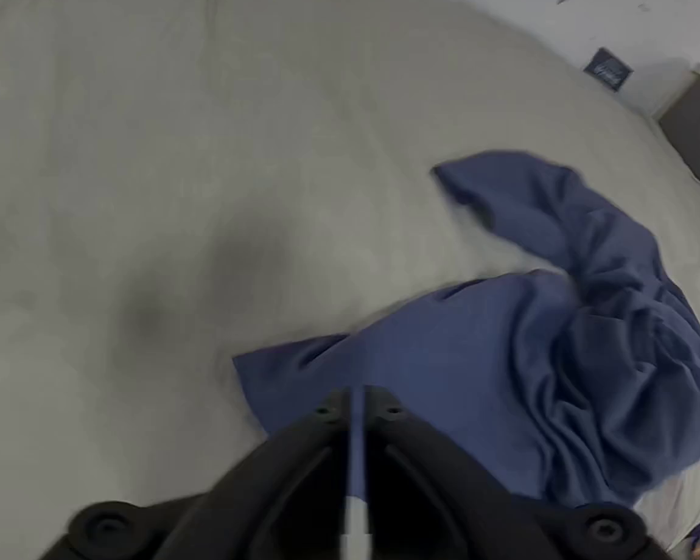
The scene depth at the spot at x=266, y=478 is 6.8 cm.
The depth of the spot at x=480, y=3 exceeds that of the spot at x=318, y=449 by 58.0 cm.
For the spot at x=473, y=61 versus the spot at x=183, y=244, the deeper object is the spot at x=473, y=61.
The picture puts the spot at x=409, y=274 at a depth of 22.2 cm.
